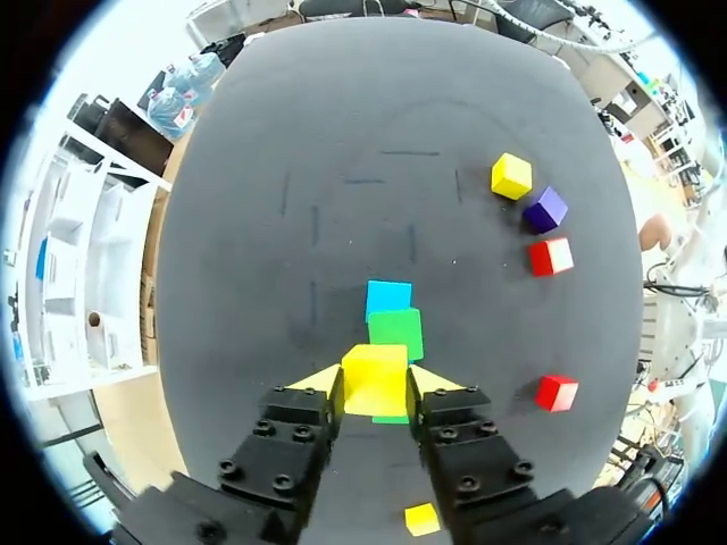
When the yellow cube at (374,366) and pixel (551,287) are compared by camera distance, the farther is pixel (551,287).
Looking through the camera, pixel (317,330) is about nineteen centimetres away.
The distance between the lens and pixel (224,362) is nineteen centimetres.
